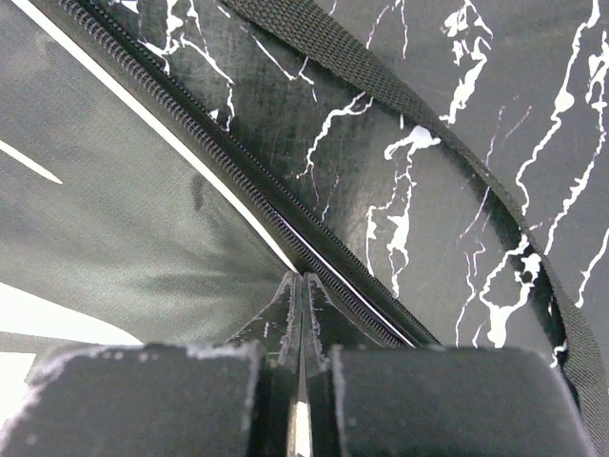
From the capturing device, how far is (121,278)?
0.496 ft

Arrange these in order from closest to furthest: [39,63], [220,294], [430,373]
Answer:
[430,373], [39,63], [220,294]

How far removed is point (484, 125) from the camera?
14.0 cm

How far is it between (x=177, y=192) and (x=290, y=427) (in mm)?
100

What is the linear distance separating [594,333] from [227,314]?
178 mm

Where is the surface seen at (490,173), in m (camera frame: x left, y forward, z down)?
(-0.073, 0.147, -0.023)

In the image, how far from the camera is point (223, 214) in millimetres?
142

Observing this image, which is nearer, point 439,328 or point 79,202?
point 79,202

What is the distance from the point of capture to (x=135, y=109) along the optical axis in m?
0.127

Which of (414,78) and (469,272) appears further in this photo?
(469,272)

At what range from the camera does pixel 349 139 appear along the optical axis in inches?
5.43

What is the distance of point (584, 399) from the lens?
0.190 metres

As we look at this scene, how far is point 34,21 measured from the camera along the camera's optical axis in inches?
4.50

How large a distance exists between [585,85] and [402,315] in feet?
0.374

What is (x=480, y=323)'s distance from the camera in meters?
0.175

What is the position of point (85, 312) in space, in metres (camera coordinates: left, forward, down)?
(0.094, 0.155, 0.034)

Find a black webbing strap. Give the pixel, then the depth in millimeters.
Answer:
(410, 105), 134 millimeters

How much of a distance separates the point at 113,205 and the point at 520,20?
0.160 m
